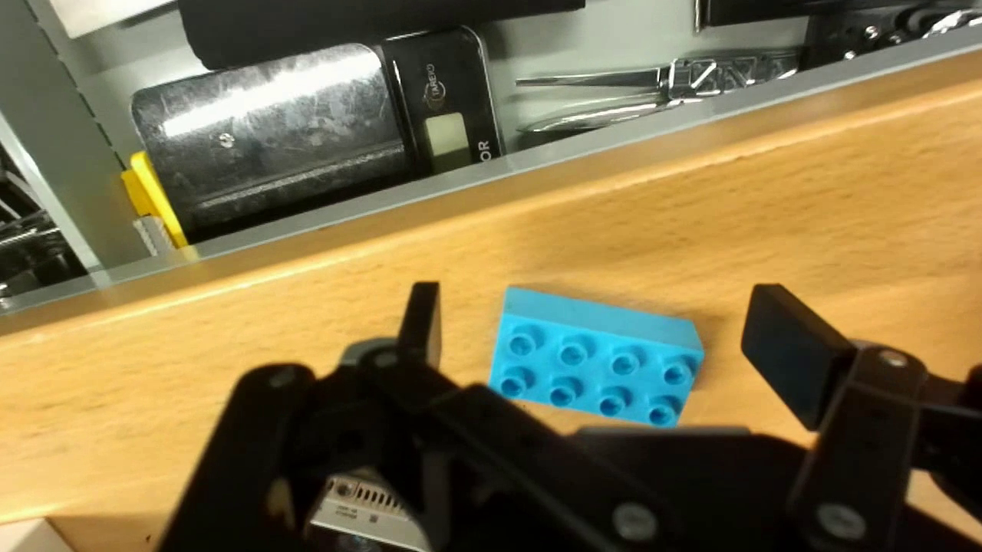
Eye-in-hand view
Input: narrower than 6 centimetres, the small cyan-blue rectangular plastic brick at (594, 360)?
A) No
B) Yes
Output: B) Yes
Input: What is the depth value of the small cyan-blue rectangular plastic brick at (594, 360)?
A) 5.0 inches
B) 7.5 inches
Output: B) 7.5 inches
